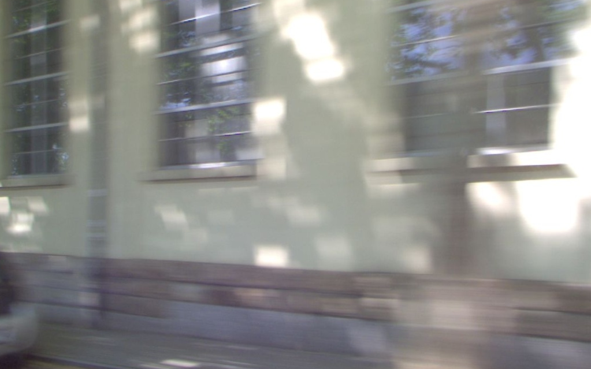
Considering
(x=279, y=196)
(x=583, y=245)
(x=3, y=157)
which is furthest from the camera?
(x=3, y=157)

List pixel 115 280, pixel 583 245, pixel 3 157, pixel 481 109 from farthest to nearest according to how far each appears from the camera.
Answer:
pixel 3 157
pixel 115 280
pixel 583 245
pixel 481 109

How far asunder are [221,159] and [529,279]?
14.4ft

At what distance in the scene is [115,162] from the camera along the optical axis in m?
8.40

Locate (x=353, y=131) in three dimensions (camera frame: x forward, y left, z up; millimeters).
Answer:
(6717, -659, 580)

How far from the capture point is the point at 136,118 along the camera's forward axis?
8.31m

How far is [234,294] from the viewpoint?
7.20 metres

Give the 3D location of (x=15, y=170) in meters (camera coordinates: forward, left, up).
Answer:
(10.15, 5.15, 0.26)

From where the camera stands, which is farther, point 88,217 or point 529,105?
point 88,217

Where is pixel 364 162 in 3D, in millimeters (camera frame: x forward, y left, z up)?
(6622, -779, 229)

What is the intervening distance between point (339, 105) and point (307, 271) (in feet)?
6.26

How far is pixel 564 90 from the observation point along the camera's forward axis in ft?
20.7

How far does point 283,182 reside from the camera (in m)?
7.08

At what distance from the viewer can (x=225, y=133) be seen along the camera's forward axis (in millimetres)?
8243

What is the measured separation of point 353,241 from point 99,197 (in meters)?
4.04

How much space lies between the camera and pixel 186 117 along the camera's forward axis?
8.61 m

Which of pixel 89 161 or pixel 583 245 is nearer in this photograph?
pixel 583 245

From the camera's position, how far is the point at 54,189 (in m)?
9.11

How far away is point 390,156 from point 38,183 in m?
5.91

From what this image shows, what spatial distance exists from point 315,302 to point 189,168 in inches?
107

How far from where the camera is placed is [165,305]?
7.75m

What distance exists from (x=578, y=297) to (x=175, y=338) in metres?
4.76

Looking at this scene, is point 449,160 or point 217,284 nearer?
point 449,160
